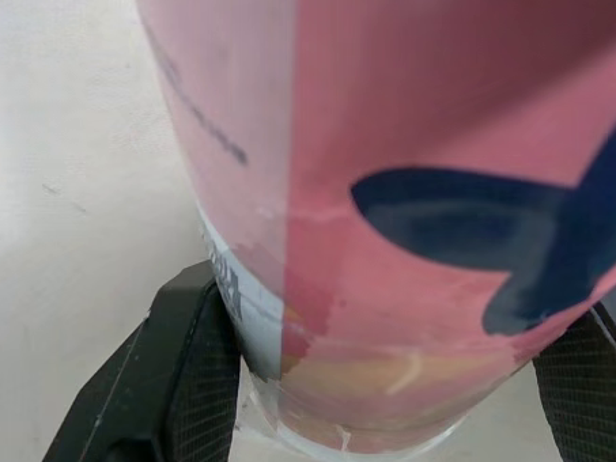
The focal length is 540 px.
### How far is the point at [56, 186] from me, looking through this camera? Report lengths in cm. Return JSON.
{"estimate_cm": 12.2}

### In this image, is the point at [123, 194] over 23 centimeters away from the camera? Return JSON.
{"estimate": false}

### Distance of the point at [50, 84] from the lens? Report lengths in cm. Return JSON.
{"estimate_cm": 12.5}

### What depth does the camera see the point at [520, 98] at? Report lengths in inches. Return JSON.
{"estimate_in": 1.8}

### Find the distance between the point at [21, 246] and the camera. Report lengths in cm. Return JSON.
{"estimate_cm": 12.0}

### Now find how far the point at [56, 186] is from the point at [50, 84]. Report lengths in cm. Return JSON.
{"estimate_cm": 2.4}

